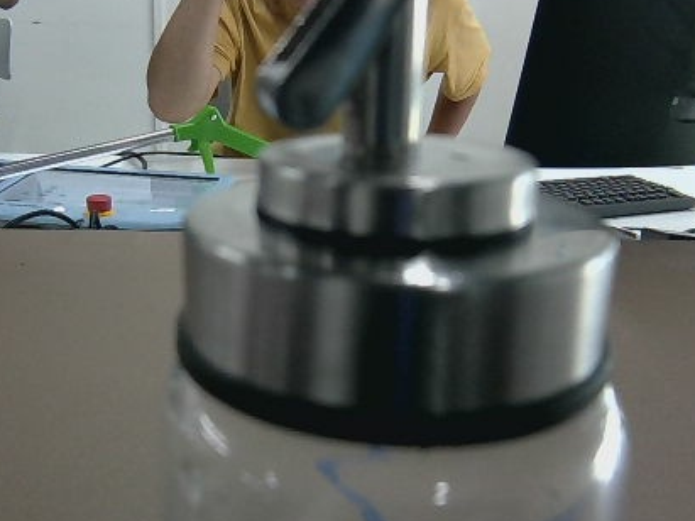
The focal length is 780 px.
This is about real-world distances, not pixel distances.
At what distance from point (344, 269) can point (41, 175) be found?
90.2 cm

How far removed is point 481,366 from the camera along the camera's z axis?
0.25 meters

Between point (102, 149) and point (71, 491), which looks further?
point (102, 149)

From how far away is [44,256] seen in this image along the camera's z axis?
1.894ft

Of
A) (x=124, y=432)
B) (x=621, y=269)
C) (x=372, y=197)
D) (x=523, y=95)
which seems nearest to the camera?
(x=372, y=197)

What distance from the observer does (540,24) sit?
0.73 meters

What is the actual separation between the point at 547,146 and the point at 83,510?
1.971ft

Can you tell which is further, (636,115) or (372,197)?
(636,115)

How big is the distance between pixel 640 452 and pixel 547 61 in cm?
45.0

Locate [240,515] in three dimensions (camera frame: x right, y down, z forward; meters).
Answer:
(-0.033, 0.078, 0.238)

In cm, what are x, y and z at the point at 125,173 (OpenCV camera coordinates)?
(-30.8, -12.1, 106.7)

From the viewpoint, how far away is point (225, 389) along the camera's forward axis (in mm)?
247

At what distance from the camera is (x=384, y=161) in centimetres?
24.9

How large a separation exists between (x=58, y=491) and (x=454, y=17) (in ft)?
3.96

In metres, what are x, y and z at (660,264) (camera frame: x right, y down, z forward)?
(0.252, 0.003, 0.654)

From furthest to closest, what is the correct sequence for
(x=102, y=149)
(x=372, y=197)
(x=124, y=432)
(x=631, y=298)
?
1. (x=102, y=149)
2. (x=631, y=298)
3. (x=124, y=432)
4. (x=372, y=197)

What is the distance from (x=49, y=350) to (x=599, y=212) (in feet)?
2.79

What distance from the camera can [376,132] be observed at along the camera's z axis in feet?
0.85

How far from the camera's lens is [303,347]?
9.10 inches

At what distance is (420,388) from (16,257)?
1.411 ft

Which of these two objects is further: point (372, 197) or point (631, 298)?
point (631, 298)

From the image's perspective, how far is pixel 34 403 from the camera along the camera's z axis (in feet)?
1.28

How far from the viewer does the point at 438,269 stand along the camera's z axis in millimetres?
237
